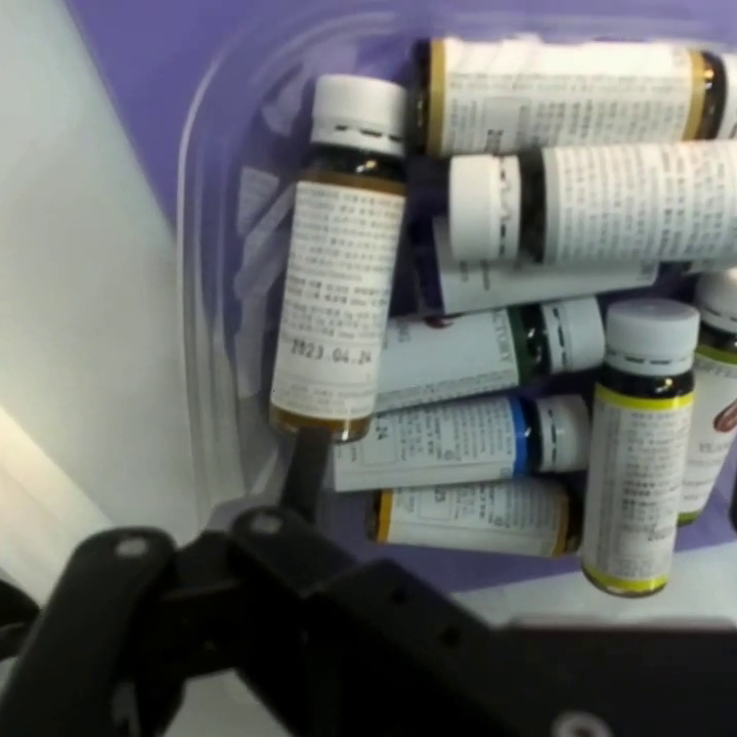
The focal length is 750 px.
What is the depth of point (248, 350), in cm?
21.0
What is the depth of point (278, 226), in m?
0.19
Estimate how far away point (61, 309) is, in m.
0.20
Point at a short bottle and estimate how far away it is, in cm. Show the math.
Pixel: (696, 201)
Edges: (652, 144), (657, 260)
Size in the image = sqrt((657 - 652)**2 + (260 - 144)**2) = 116 px
Actual size ~ 2.2 cm
Distance from the camera = focal length * actual size / size in the image = 750 * 2.2 / 116 = 14.2 cm
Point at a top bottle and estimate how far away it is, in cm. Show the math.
Pixel: (519, 93)
Edges: (602, 42), (602, 143)
Size in the image = 143 - 42 = 101 px
Actual size ~ 2.0 cm
Distance from the camera = focal length * actual size / size in the image = 750 * 2.0 / 101 = 14.9 cm
